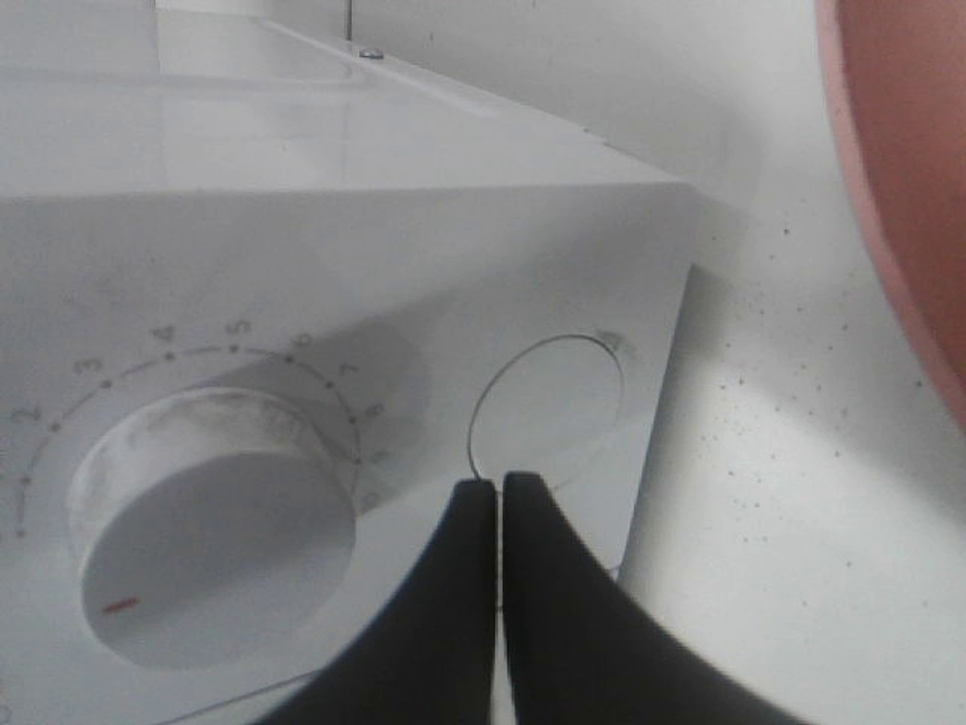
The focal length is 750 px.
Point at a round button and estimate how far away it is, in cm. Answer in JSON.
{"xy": [213, 520], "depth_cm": 9.6}
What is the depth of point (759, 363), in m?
0.154
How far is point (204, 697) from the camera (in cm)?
12.8
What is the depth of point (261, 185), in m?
0.100
